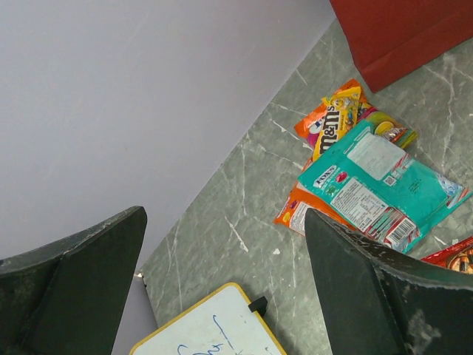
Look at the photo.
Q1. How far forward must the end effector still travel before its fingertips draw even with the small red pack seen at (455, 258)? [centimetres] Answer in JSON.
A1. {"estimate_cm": 6.4}

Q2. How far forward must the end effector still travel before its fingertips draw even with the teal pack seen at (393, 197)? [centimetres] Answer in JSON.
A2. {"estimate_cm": 14.7}

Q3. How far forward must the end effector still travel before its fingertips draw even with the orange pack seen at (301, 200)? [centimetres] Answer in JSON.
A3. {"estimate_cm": 20.0}

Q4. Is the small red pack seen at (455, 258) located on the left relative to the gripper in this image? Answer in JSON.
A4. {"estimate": false}

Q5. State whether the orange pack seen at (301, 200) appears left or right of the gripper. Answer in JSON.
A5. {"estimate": "right"}

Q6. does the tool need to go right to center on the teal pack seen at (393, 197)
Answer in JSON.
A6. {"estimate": true}

